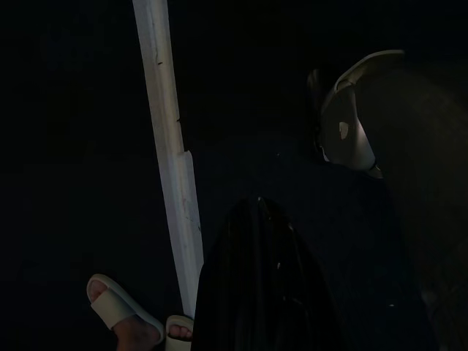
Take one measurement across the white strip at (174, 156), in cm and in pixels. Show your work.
Actual size ≈ 7.4 cm
Opposite edges: (158, 159), (190, 154)
Apparent size = √((190 - 158)² + (159 - 154)²) = 32 px
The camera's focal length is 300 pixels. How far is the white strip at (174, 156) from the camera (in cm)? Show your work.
Distance = focal length · actual size / apparent size = 300 · 7.4 / 32 = 69.4 cm
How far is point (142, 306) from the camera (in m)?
0.846
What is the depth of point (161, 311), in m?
0.843
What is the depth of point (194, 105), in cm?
59.0
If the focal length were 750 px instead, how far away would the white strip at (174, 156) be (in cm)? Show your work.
Distance = focal length · actual size / apparent size = 750 · 7.4 / 32 = 173.4 cm
